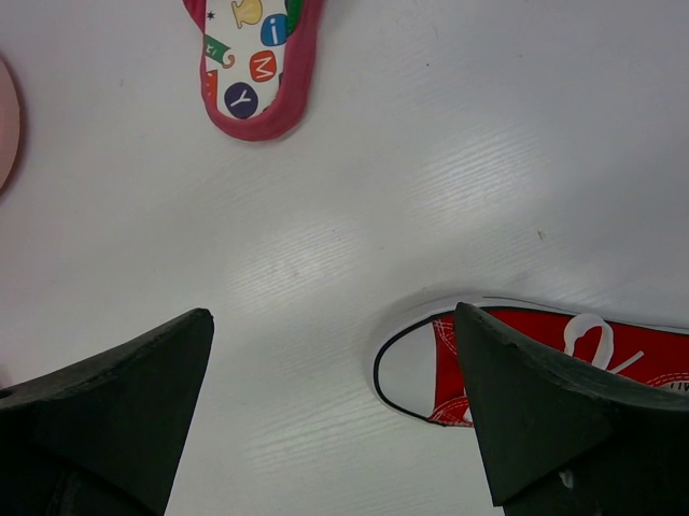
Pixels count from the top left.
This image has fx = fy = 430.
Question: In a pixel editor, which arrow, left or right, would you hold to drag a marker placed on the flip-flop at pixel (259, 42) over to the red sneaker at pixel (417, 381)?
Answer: Right.

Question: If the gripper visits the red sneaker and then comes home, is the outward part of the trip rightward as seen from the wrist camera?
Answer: Yes.

